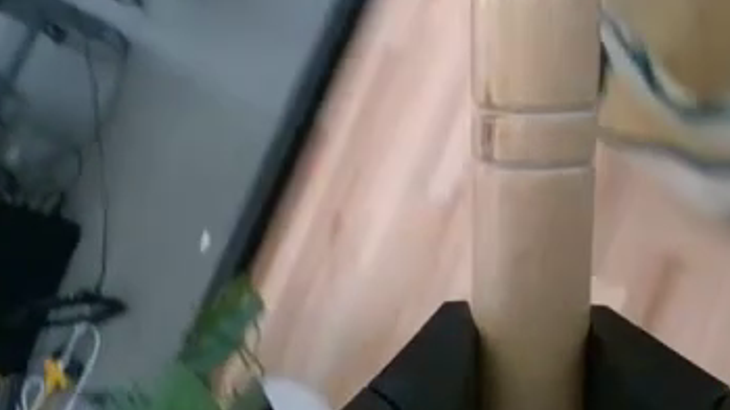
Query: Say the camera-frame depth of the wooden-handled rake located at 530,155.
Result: approx. 0.086 m
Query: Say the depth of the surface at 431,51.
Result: approx. 0.505 m
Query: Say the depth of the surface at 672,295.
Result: approx. 0.333 m
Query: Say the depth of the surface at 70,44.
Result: approx. 3.000 m
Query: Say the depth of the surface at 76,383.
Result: approx. 2.225 m
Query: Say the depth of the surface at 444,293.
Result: approx. 0.426 m
